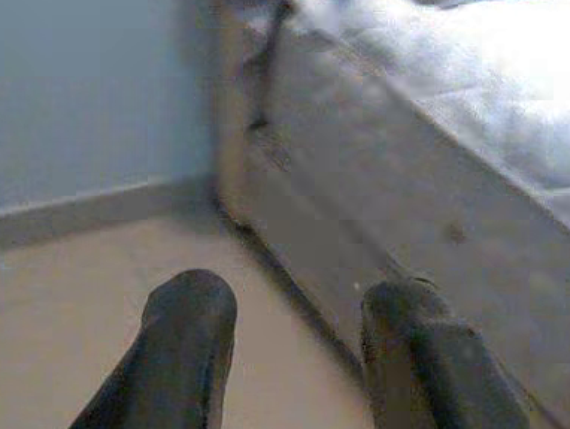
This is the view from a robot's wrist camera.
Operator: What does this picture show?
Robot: Two dark gripper fingers are held over a beige floor, next to what looks like a wooden bed frame with white bedding and a pale blue wall.
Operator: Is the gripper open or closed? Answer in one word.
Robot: Open
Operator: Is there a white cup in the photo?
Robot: No, there isn't.
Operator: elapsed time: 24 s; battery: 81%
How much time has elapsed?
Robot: 24 s
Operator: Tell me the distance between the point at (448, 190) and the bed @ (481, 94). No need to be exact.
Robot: ~117 millimetres
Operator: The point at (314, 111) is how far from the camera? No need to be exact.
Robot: ~987 millimetres
